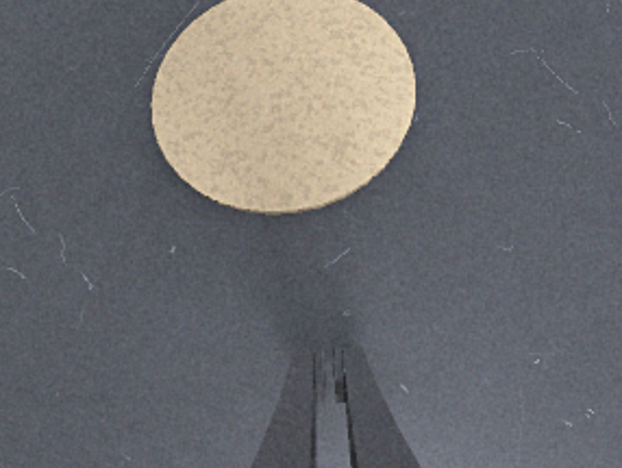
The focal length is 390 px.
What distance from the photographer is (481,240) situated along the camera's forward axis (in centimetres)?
11.8

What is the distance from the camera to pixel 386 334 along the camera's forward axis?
115 mm

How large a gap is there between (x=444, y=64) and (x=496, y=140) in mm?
34

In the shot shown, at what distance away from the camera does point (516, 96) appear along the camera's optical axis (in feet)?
0.415

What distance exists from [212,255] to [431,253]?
69 millimetres

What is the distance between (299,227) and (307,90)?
1.80 inches

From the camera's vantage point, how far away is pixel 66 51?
0.138m

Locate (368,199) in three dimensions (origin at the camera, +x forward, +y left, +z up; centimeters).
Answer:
(12.2, -1.8, 1.1)

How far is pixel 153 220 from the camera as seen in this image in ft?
0.405

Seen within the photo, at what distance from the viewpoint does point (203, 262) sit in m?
0.121

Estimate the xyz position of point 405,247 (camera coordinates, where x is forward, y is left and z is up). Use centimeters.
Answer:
(11.9, -2.9, -0.4)

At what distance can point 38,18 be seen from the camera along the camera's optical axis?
0.144 m

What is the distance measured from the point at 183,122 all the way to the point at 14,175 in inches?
3.19

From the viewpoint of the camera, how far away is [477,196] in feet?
0.396

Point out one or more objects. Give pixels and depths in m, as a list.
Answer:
- coaster [283, 99]: 0.124 m
